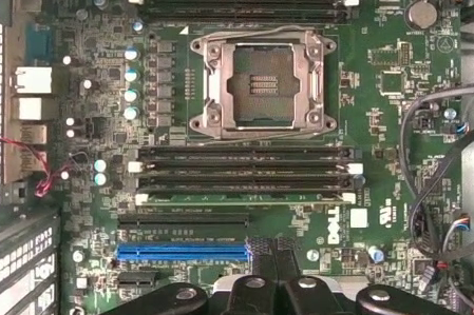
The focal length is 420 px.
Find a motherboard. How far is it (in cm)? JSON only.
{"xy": [234, 95], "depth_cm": 29.2}
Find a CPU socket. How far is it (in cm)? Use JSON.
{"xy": [263, 76], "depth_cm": 29.4}
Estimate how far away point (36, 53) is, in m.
0.285
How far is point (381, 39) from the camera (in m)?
0.299
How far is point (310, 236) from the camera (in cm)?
29.4
